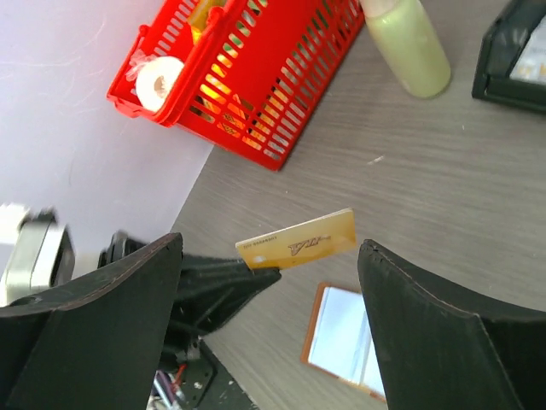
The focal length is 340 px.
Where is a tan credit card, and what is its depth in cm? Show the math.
Position in the image: (322, 237)
Opposite edges: (244, 261), (354, 227)
Span in the image = √((354 − 244)² + (261 − 227)²) = 115 px
Actual span ≈ 8.4 cm
Depth = focal length × actual span ÷ span in the image = 340 × 8.4 ÷ 115 = 24.8 cm
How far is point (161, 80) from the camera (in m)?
0.558
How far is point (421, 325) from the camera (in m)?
0.086
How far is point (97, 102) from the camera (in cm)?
66.0
